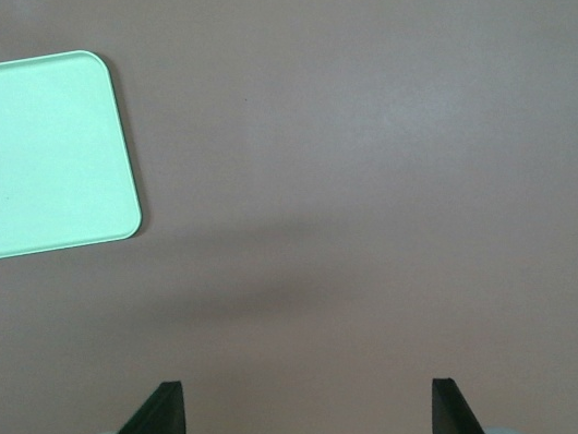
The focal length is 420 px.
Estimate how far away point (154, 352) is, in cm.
64.9
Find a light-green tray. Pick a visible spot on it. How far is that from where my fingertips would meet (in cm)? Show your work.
Where the fingertips would meet: at (308, 385), depth ≈ 16.4 cm
Light-green tray: at (58, 175), depth ≈ 60.5 cm
Forward = object depth - fingertip depth = 60.5 - 16.4 = 44.1 cm
Right of the fingertips ≈ -39.2 cm
Down from the fingertips ≈ -14.2 cm
Distance = √(forward² + right² + down²) = √(44.1² + (-39.2)² + (-14.2)²) = 60.7 cm
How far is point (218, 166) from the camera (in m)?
0.60
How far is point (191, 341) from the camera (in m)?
0.65
